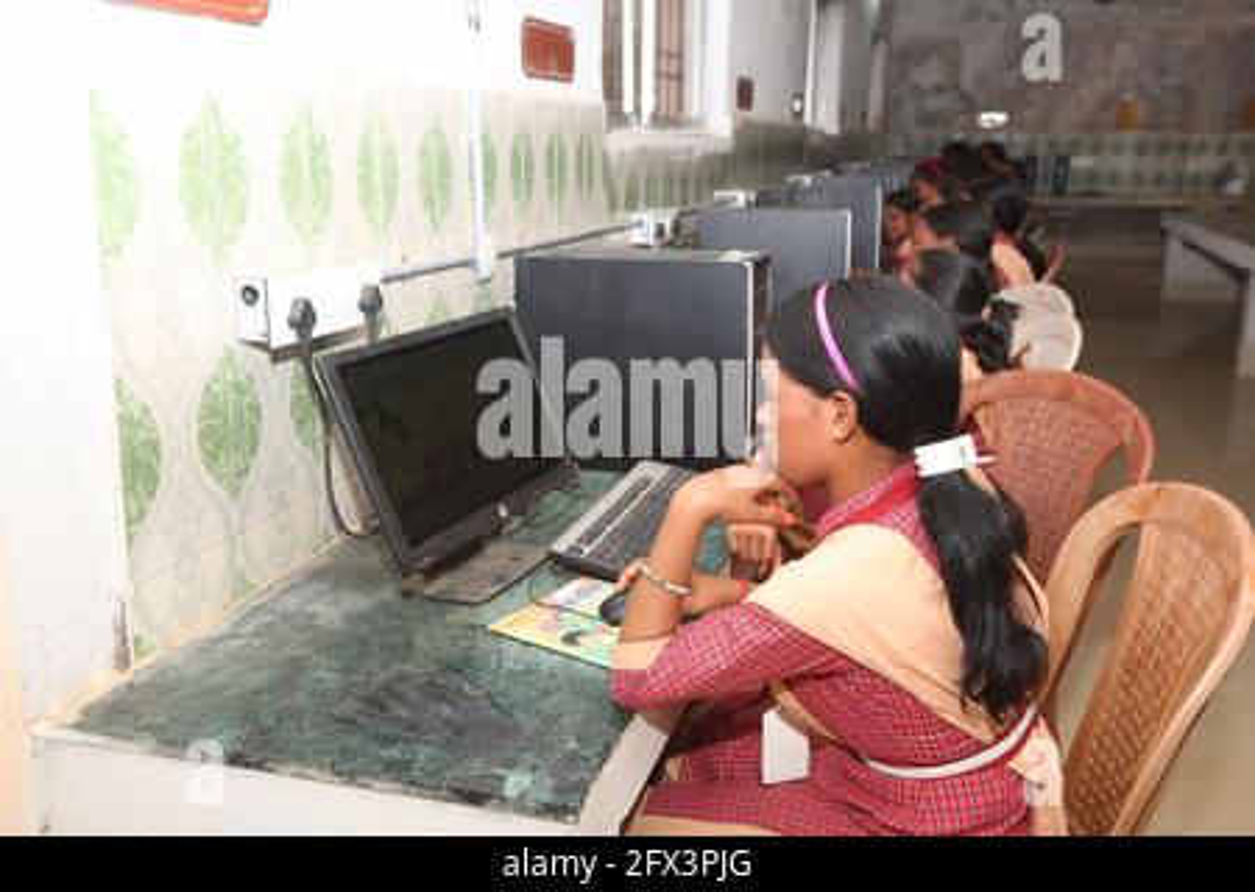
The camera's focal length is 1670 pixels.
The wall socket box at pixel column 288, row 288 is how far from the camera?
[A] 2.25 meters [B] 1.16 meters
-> [A]
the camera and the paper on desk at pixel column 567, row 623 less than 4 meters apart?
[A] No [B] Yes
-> [B]
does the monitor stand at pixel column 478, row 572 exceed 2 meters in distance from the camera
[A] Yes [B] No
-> [A]
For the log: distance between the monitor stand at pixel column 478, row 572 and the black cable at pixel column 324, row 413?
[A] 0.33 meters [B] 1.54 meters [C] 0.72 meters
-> [A]
